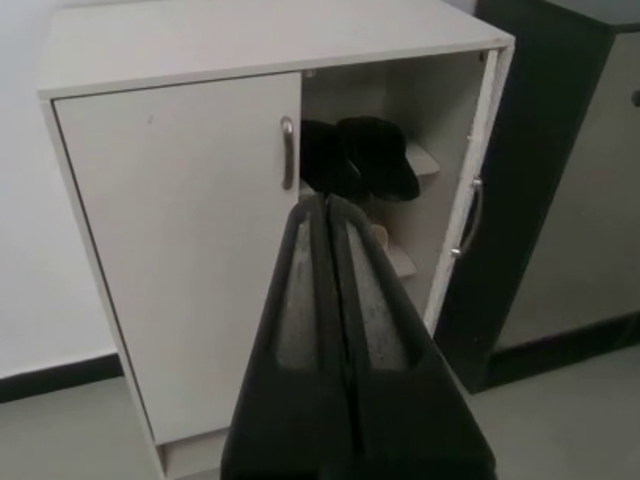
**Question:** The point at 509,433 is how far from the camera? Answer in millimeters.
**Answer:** Maybe 1130 millimeters.

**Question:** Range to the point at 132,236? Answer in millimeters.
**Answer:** The point at 132,236 sits about 573 millimeters away.

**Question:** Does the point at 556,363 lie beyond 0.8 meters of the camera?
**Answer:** yes

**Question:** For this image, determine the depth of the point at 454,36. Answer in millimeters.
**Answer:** Depth: 591 millimeters.

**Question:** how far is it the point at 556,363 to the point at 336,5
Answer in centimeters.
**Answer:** 96.9 centimeters

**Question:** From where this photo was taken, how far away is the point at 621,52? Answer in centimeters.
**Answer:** The point at 621,52 sits about 68.6 centimeters away.

